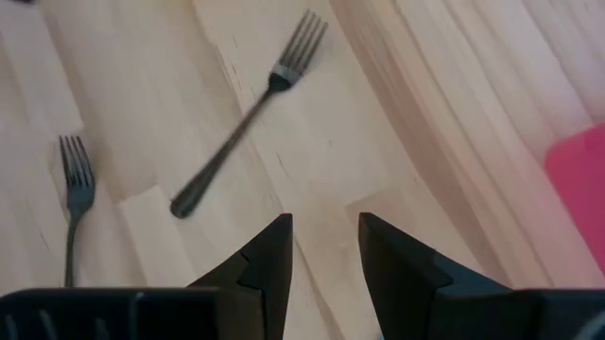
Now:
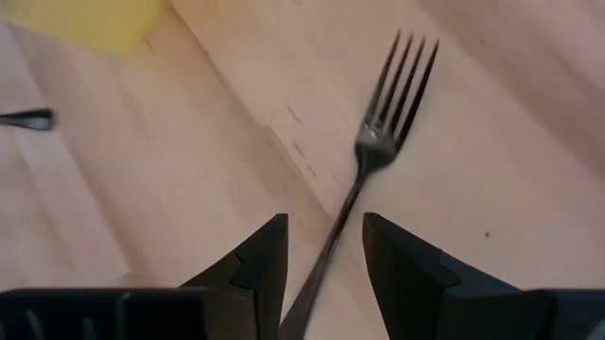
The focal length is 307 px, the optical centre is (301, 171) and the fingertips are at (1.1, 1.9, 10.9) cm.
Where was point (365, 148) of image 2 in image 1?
[275, 76]
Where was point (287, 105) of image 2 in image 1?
[233, 34]
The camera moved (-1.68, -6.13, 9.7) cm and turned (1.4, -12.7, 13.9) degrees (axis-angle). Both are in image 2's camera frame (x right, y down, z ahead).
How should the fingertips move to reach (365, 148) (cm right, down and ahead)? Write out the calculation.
Match in image 1: (275, 76)
Lens distortion: small
Corrected for the turn = (275, 76) rotated by (-1.4, 12.7, -13.9) degrees = (322, 85)
Shift in y = 85 − 148 = -63 px
Pixels from centre = 85 − 171 = -86 px
Depth = (focal length × move down − pixels from centre × move ahead) ÷ shift = (307 × (-6.13) − (-86) × 9.7) ÷ (-63) = (-1881.91 − (-834.2)) ÷ (-63) = -1047.71 ÷ (-63) = 16.6 cm
Right of the camera = (x − centre x) × depth ÷ focal length = (365 − 301) × 16.6 ÷ 307 = 3.5 cm
Down from the camera = (y − centre y) × depth ÷ focal length = (148 − 171) × 16.6 ÷ 307 = -1.2 cm
Offset = (right, down, depth) − fingertips = (3.5, -1.2, 16.6) − (1.1, 1.9, 10.9) = (2.4, -3.1, 5.7) cm
Between the fingers? no
